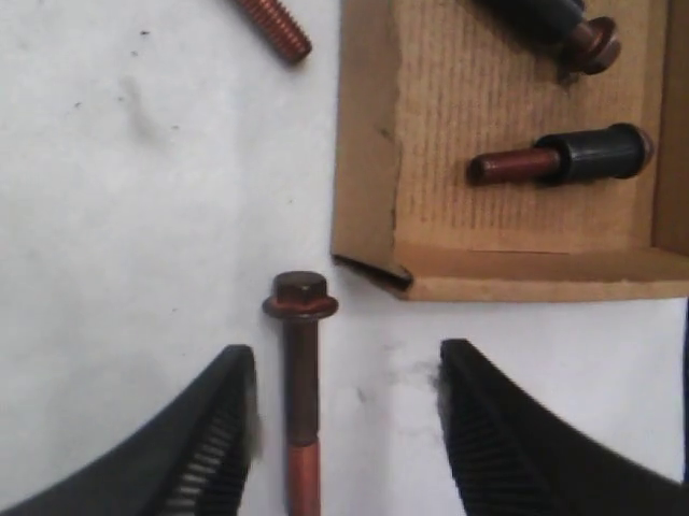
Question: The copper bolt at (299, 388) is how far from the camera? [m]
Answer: Roughly 0.147 metres.

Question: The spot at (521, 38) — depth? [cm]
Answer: Roughly 18.4 centimetres.

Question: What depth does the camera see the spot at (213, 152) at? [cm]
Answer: Roughly 14.0 centimetres.

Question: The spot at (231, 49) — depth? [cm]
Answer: Roughly 14.0 centimetres.

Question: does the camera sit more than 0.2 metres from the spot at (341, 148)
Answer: No.

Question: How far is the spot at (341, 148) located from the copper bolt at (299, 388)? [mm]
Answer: Roughly 68 millimetres.

